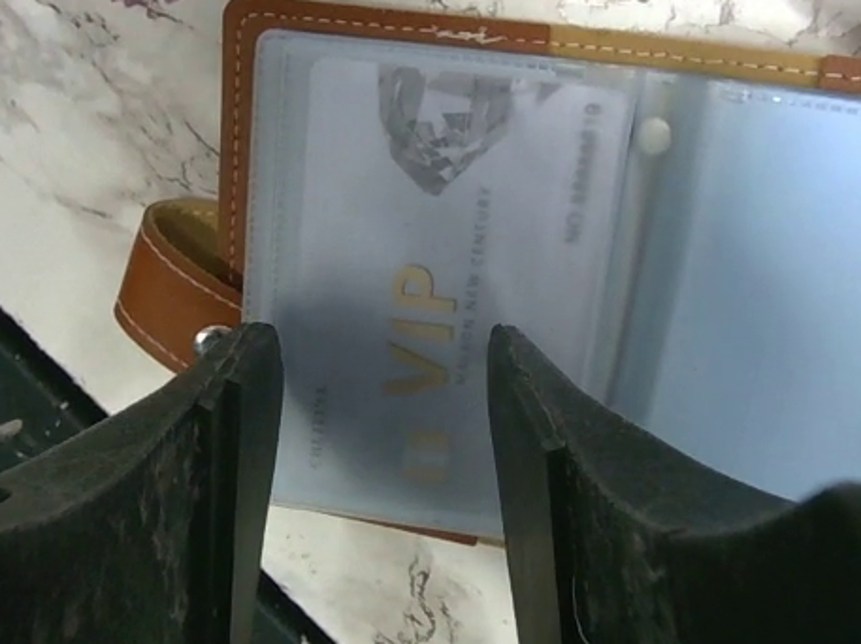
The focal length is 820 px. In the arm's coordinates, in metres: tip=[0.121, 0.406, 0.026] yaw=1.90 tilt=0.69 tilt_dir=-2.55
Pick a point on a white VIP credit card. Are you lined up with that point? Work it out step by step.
White VIP credit card: at (441, 151)
Where the gripper would land if it went straight down: (386, 337)
Offset right in the picture ~ 0.011 m
Offset up in the picture ~ 0.035 m
Picture right, in the arm's axes = (cos(yaw), sin(yaw)) = (cos(1.90), sin(1.90)) = (-0.323, 0.946)
Picture up, in the arm's axes = (-sin(yaw), cos(yaw)) = (-0.946, -0.323)
Move = offset right * picture right + offset up * picture up = 0.011 * (-0.323, 0.946) + 0.035 * (-0.946, -0.323) = (-0.037, -0.001) m
New position = tip + move = (0.121, 0.406) + (-0.037, -0.001) = (0.084, 0.405) m
Length of the move = sqrt((-0.037)**2 + (-0.001)**2) = 0.037 m
Lined up (within 0.02 m)? 0.037 >= 0.02, so no
